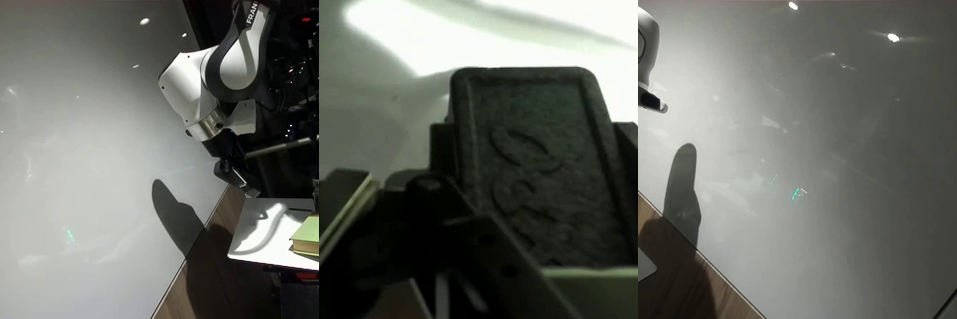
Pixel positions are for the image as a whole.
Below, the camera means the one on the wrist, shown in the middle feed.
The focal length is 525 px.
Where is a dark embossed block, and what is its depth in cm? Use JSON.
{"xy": [553, 184], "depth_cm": 14.3}
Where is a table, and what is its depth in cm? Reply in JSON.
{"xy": [354, 58], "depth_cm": 33.1}
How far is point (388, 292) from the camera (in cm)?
50.6
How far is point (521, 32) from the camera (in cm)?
29.9
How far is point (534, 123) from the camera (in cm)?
15.7
